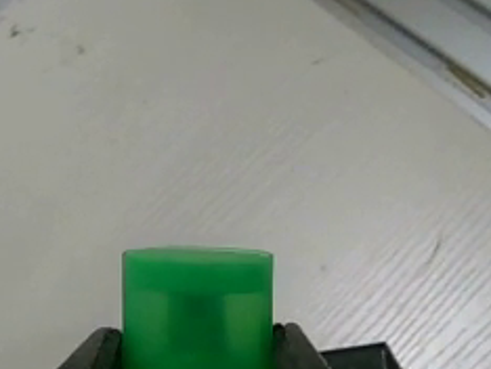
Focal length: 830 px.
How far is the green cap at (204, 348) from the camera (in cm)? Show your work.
Physical size ≈ 2.3 cm
Endpoints: (122, 348), (269, 348)
Size in pixels = 269 − 122 = 147 px
Distance from the camera = focal length × physical size / size in pixels = 830 × 2.3 / 147 = 13.0 cm
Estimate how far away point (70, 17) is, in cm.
43.3
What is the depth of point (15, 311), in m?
0.379
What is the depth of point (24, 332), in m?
0.373
